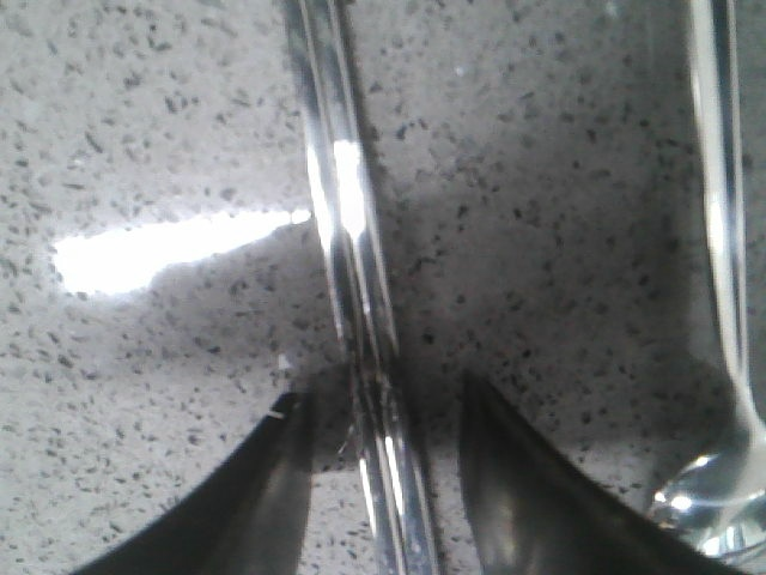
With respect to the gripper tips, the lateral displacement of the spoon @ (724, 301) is 6.5cm right.
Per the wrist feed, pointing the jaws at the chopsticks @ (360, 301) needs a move up.
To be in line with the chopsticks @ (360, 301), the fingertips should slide 0.7cm left.
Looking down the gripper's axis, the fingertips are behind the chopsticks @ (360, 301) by 0.9cm.
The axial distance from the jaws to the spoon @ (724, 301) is 1.0cm.
